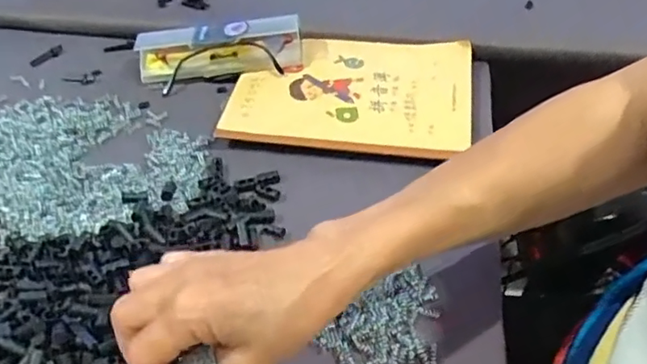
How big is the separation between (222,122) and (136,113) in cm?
9.4

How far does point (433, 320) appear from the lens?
363 millimetres

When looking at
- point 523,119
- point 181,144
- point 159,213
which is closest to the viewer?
point 523,119

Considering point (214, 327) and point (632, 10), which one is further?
point (632, 10)

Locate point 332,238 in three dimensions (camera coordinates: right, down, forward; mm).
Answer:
(5, 31, 311)

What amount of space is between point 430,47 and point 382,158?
0.139 m

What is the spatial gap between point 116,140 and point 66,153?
0.042m

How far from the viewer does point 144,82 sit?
54.3 cm

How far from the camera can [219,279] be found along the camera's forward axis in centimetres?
29.1

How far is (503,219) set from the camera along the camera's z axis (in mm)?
329

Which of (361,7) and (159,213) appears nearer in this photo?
(159,213)

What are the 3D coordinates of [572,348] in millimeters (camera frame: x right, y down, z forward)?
(172, 115, 392)

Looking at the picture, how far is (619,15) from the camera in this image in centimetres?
85.8

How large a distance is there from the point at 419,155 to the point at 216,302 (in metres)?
0.235

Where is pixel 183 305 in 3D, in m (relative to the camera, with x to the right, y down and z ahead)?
(-0.069, 0.061, 0.278)

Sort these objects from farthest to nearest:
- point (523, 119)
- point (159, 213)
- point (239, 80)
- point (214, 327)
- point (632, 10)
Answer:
point (632, 10) > point (239, 80) > point (159, 213) > point (523, 119) > point (214, 327)

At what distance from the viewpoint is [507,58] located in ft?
1.790

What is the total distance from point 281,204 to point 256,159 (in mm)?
56

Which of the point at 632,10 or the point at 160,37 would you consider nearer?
the point at 160,37

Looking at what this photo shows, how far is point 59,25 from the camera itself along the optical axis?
23.77 inches

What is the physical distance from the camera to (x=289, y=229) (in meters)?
0.419

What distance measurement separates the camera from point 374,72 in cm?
51.7

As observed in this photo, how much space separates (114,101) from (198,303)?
306 mm
